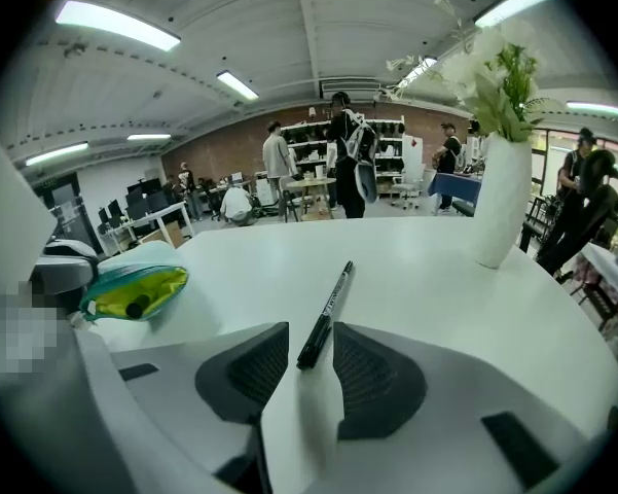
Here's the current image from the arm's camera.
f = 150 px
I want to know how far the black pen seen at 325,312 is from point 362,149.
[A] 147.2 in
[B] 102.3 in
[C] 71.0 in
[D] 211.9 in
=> [C]
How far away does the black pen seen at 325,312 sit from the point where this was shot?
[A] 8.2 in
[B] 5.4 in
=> [B]
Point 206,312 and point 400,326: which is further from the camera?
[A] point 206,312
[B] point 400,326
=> [A]
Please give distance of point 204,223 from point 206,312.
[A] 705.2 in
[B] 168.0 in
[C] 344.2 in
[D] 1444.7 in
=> [B]
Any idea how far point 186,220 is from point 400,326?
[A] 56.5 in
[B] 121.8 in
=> [B]
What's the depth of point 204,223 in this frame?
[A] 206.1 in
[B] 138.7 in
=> [B]
